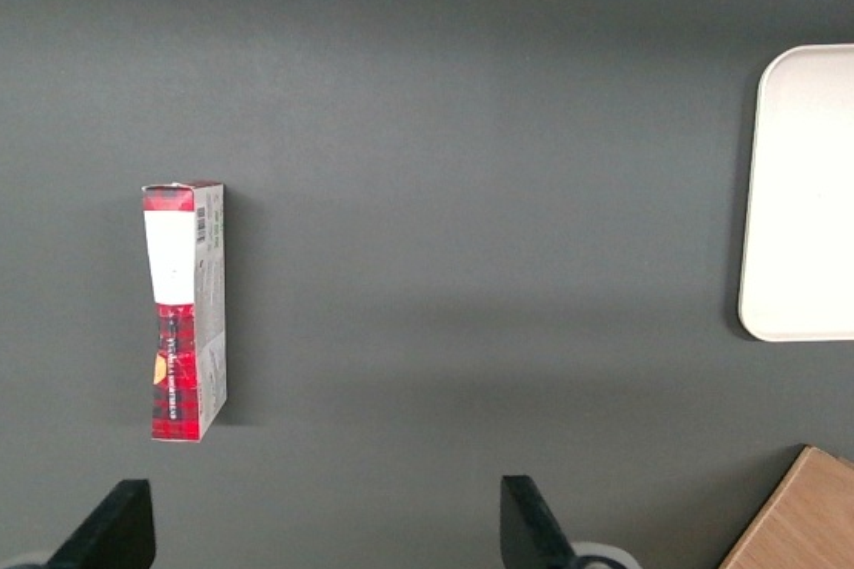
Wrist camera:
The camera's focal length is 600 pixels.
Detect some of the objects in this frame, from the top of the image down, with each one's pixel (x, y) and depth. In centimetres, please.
red and white box: [183, 222]; 43.8 cm
white tray: [797, 276]; 54.9 cm

